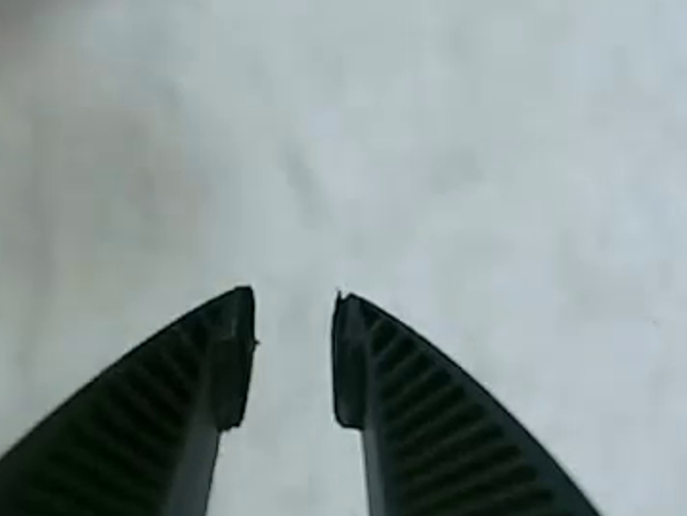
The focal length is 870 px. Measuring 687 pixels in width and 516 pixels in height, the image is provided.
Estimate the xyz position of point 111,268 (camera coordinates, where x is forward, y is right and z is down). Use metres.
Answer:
(0.187, -0.050, 0.002)

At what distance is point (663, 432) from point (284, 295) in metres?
0.090

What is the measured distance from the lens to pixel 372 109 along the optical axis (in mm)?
187

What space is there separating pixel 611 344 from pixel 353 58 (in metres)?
0.086

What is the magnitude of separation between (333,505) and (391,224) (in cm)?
6.2

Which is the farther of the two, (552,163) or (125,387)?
(552,163)

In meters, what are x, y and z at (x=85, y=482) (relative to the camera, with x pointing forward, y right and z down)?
(0.095, -0.028, 0.025)

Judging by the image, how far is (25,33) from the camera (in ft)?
0.605

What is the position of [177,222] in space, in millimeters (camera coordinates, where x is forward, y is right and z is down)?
(188, -36, -8)

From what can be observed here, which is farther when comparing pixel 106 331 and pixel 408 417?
pixel 106 331

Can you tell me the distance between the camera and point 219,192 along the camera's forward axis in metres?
0.188

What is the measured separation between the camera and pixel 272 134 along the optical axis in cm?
18.8

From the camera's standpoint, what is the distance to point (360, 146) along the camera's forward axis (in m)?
0.187

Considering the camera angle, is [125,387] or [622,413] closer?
[125,387]

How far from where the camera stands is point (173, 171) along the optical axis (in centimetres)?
18.8

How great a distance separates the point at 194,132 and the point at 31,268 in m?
0.046

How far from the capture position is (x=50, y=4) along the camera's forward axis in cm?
18.5

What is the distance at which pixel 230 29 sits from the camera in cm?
18.7

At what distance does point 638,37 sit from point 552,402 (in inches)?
3.23

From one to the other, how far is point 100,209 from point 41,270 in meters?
0.018

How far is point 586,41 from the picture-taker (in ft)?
0.616
